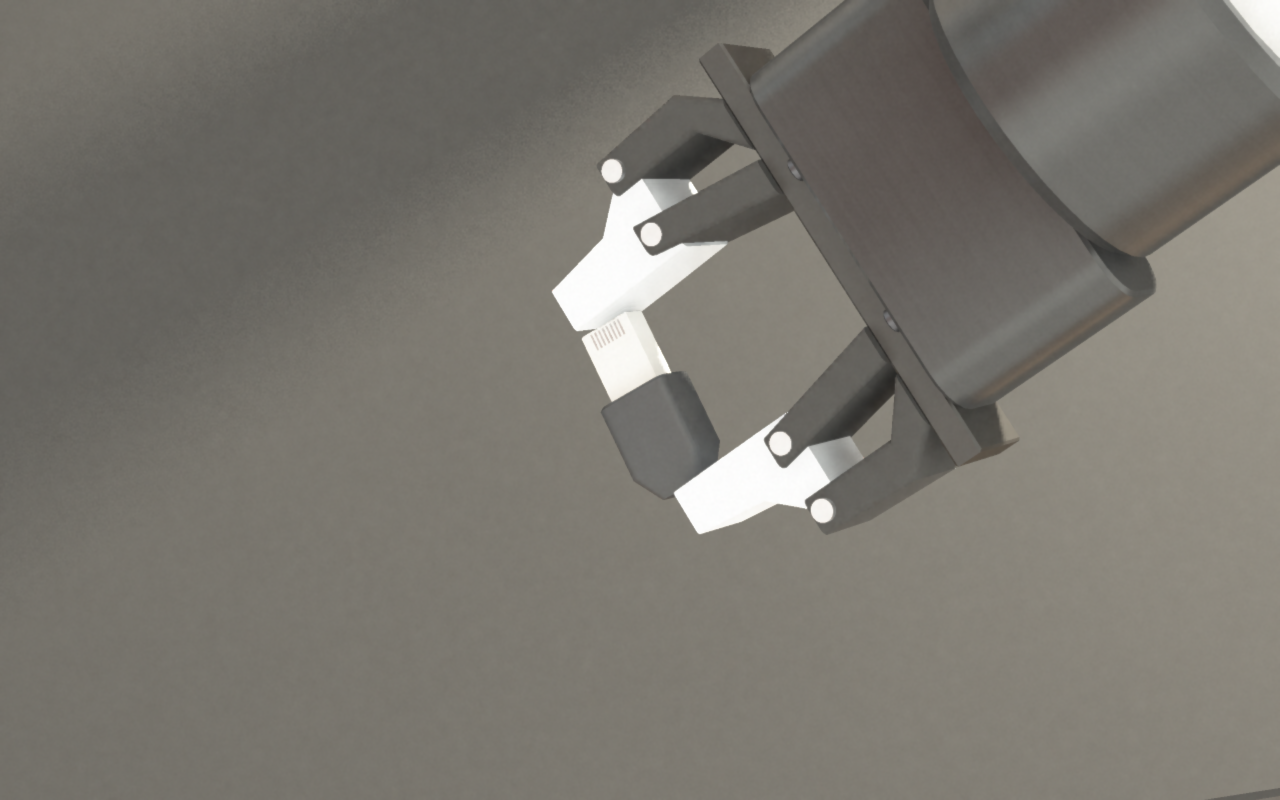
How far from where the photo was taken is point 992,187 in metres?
0.403

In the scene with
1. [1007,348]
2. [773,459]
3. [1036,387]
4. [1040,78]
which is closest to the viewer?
[1040,78]

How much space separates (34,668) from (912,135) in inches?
12.82

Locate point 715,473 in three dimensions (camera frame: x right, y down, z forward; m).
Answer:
(0.015, 0.014, 0.439)

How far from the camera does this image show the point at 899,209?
41.2 cm

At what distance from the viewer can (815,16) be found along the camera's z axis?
0.678 meters

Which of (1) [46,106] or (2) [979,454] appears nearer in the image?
(2) [979,454]

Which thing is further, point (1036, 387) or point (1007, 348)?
point (1036, 387)

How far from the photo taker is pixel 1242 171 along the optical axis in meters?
0.388

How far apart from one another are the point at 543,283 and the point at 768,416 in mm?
76

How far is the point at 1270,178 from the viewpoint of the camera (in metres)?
0.664

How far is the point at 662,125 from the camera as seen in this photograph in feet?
1.430

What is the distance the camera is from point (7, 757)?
614mm

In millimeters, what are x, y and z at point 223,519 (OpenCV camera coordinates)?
(-117, 33, 633)

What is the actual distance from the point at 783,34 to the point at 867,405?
0.870ft

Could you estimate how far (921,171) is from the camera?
16.11 inches

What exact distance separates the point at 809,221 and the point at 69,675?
29.3 cm

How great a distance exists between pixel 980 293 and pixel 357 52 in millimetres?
317

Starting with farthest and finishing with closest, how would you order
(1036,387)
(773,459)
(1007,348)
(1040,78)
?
(1036,387) > (773,459) > (1007,348) > (1040,78)

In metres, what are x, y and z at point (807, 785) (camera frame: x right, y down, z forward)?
(0.045, 0.104, 0.613)

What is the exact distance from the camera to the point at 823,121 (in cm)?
41.7

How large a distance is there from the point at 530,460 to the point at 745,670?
0.085m

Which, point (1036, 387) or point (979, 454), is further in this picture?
point (1036, 387)
